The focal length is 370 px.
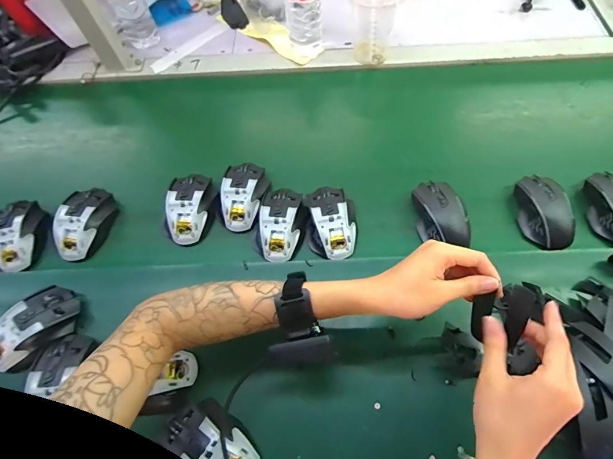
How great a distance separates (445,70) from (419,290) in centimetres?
55.2

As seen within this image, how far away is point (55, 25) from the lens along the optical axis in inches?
28.70

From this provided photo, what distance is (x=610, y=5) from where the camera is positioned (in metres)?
0.740

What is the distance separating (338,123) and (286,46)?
187mm

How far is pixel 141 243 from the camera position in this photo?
22.77 inches

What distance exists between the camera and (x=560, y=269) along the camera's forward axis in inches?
19.22

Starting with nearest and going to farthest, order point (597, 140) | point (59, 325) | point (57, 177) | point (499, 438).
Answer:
point (499, 438)
point (59, 325)
point (597, 140)
point (57, 177)

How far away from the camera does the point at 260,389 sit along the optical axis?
17.85 inches

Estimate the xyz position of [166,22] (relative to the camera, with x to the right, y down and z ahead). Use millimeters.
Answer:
(-308, -458, 824)

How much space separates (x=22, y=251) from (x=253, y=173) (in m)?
0.354

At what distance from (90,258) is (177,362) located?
0.779 ft

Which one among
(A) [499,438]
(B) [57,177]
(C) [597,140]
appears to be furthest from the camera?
(B) [57,177]

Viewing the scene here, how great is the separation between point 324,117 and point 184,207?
393mm

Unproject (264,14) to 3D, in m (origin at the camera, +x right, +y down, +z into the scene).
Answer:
(-0.085, -0.446, 0.764)

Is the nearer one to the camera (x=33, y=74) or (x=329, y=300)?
(x=329, y=300)

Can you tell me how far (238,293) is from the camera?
37.8 cm

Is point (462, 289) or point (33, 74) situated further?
point (33, 74)

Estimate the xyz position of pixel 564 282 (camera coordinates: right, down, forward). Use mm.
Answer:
(351, 72, 481)

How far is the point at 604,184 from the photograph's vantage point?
51.7cm

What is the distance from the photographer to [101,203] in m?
0.580

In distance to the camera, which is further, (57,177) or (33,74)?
(33,74)

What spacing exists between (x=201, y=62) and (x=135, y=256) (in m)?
0.429

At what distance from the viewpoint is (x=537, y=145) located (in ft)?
1.959
